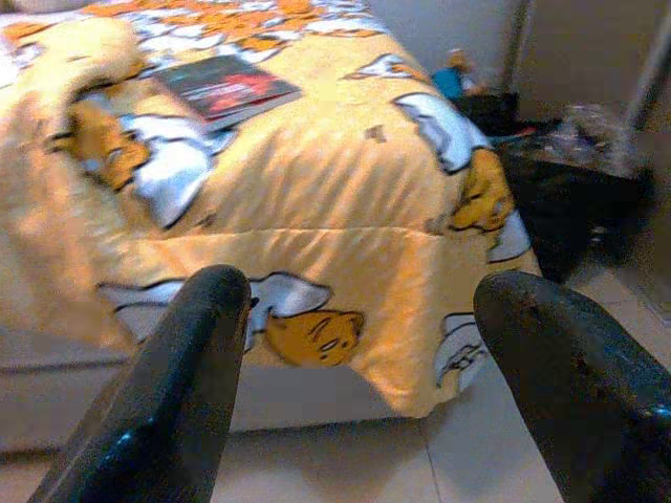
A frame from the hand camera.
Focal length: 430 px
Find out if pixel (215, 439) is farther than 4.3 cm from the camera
yes
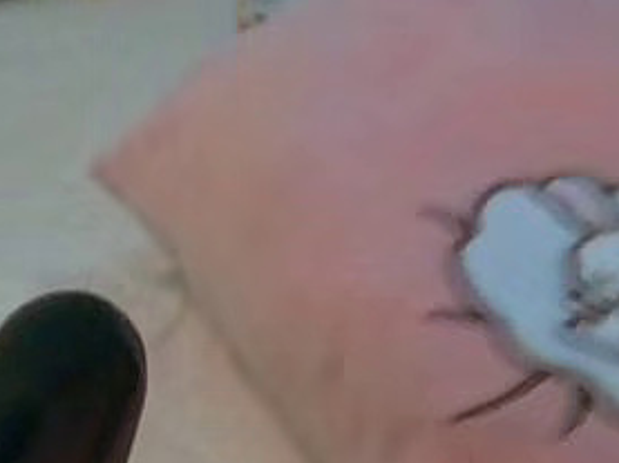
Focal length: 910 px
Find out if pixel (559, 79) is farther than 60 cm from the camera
no
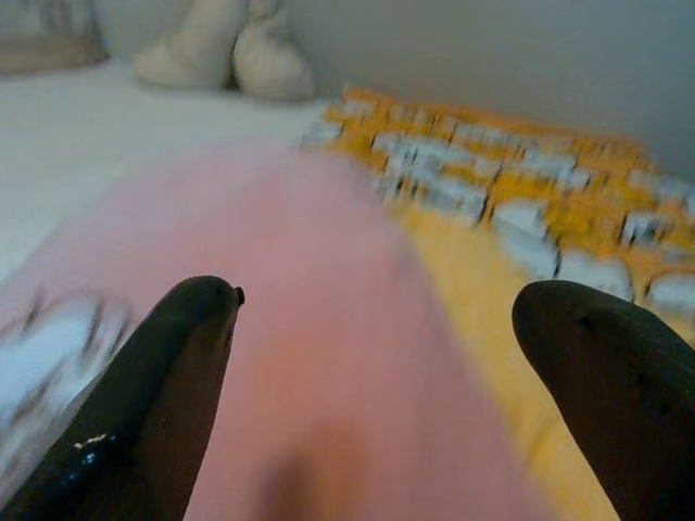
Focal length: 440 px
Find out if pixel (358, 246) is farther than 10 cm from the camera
yes
